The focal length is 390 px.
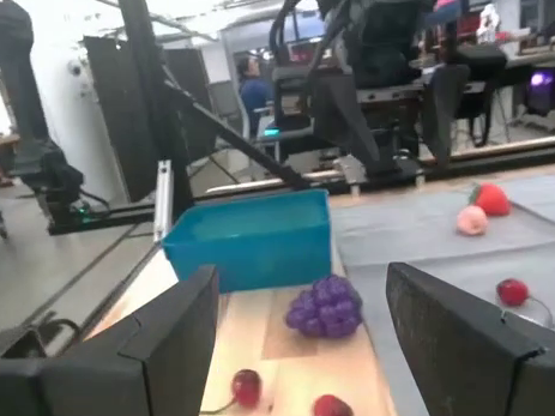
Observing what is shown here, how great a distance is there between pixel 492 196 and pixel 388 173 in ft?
0.66

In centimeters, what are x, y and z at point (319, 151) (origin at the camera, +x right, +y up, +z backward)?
(11.4, 15.4, -107.3)

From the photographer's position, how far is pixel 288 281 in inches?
16.27

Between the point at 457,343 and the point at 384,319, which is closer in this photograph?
the point at 457,343

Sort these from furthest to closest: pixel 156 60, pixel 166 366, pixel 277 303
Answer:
pixel 156 60 > pixel 277 303 > pixel 166 366

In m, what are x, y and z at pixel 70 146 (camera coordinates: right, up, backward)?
(-1.923, 0.565, -3.535)

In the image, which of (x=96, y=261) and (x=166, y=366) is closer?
(x=166, y=366)

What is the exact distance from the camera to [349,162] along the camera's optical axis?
77.0 centimetres

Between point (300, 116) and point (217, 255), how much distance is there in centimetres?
16.8

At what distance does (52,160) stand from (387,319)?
65.6 centimetres

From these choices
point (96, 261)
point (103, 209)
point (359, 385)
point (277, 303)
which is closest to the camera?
point (359, 385)

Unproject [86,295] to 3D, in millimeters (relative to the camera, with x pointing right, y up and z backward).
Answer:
(-1159, -533, -2317)

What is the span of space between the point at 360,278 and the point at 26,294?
2741 millimetres

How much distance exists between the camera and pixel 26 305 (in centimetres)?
232.0

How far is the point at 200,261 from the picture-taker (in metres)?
0.41

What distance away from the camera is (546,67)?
408.3cm

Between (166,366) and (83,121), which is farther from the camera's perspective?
(83,121)

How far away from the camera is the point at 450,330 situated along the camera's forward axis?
7.6 centimetres

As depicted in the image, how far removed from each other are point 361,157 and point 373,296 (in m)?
0.14

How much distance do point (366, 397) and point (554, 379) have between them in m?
0.23

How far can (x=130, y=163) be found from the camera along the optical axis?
11.546ft

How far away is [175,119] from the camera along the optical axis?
25.96 inches

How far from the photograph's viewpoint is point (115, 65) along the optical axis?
336.6 cm
